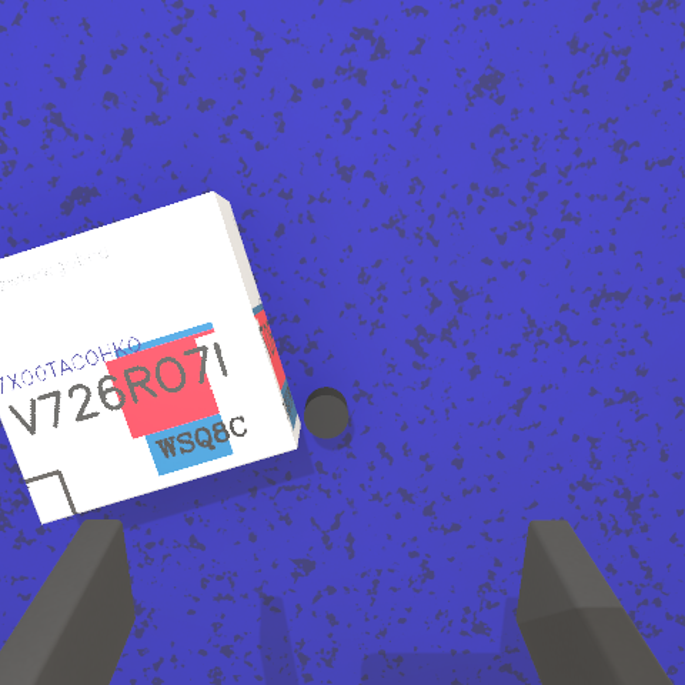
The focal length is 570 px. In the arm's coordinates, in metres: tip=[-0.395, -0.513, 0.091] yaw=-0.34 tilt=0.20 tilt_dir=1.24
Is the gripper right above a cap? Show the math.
Cap: at (326, 413)
Where the gripper would land: (325, 421)
Offset right in the image ≈ 0.000 m
Offset up in the image ≈ 0.003 m
Image right, in the arm's axes = (cos(yaw), sin(yaw)) = (cos(-0.34), sin(-0.34)) = (0.943, -0.333)
Image up, in the arm's axes = (-sin(yaw), cos(yaw)) = (0.333, 0.943)
Move = offset right × image right + offset up × image up = 0.000 × (0.943, -0.333) + 0.003 × (0.333, 0.943) = (0.001, 0.003) m
Goal = tip + move = (-0.395, -0.513) + (0.001, 0.003) = (-0.394, -0.510) m
Length of the move = √(0.001² + 0.003²) = 0.003 m
Lined up (within 0.02 m)? 0.003 < 0.02, so yes
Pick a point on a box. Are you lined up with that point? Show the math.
Box: at (129, 357)
Where the gripper would land: (325, 421)
Offset right in the image ≈ -0.060 m
Offset up in the image ≈ 0.025 m
Image right, in the arm's axes = (cos(yaw), sin(yaw)) = (cos(-0.34), sin(-0.34)) = (0.943, -0.333)
Image up, in the arm's axes = (-sin(yaw), cos(yaw)) = (0.333, 0.943)
Move = offset right × image right + offset up × image up = -0.060 × (0.943, -0.333) + 0.025 × (0.333, 0.943) = (-0.048, 0.044) m
Goal = tip + move = (-0.395, -0.513) + (-0.048, 0.044) = (-0.443, -0.469) m
Length of the move = √((-0.048)² + 0.044²) = 0.065 m
Lined up (within 0.02 m)? 0.065 ≥ 0.02, so no
